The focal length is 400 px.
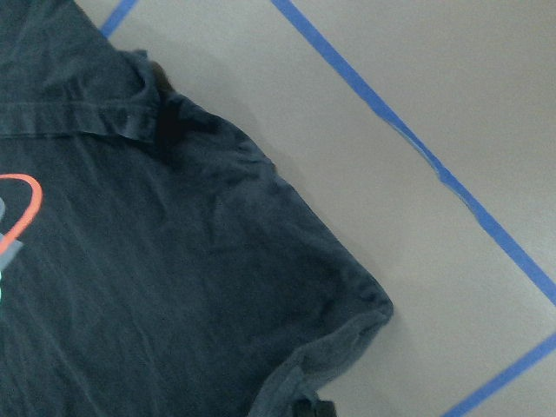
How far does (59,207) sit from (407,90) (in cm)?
28.8

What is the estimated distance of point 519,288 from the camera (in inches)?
11.42

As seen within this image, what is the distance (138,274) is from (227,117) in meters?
0.146

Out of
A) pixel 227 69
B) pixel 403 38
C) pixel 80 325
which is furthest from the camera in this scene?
pixel 80 325

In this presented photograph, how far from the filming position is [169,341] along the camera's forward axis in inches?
12.88

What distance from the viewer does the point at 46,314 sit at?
345 mm

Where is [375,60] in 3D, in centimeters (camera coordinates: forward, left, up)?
(28.4, -6.8, 10.4)

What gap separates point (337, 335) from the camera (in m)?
0.265

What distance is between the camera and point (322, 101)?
293 mm

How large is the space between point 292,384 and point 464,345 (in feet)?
0.588

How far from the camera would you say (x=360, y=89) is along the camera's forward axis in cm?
28.8

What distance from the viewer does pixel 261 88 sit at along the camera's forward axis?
298 millimetres

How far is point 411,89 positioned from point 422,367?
0.208 meters

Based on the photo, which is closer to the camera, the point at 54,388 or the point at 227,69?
the point at 227,69

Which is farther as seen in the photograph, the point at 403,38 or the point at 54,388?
the point at 54,388

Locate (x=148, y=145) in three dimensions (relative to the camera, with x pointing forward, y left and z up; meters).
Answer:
(0.313, 0.101, 0.048)

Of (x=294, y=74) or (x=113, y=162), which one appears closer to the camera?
(x=294, y=74)

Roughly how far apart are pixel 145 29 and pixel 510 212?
300 mm

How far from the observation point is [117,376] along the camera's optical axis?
0.336 meters

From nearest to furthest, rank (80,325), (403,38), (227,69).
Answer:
(403,38), (227,69), (80,325)

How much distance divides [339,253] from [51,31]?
27.6 cm

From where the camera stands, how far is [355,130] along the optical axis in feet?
0.960

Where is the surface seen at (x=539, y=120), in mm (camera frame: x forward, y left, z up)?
(273, -178, 59)
